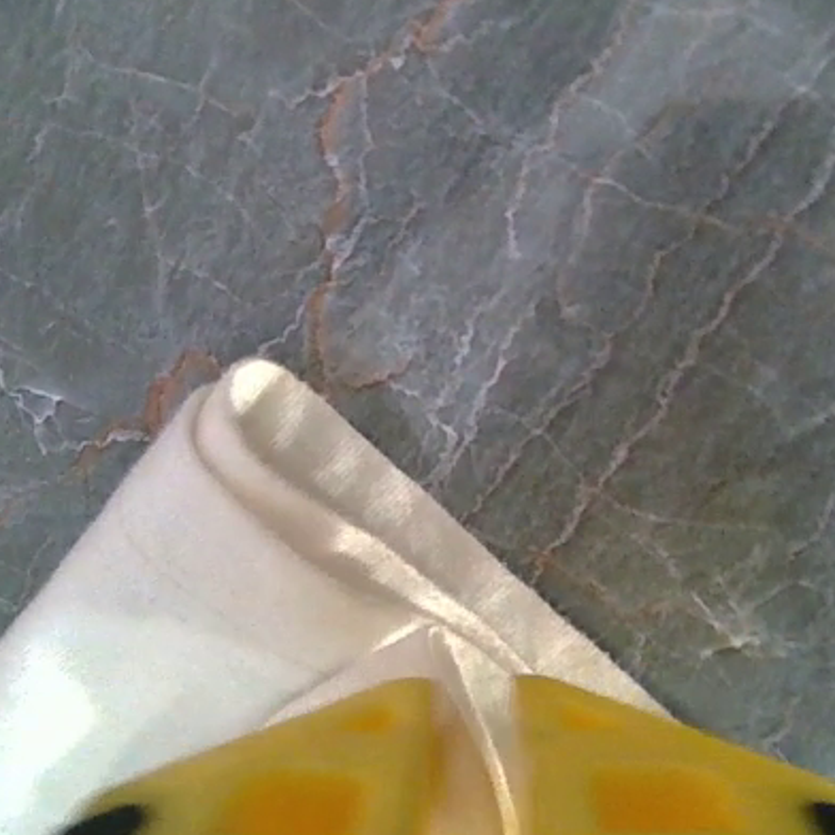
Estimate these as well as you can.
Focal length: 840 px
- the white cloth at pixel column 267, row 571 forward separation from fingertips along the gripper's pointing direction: 0.021 metres.
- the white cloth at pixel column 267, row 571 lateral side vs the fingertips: Left.
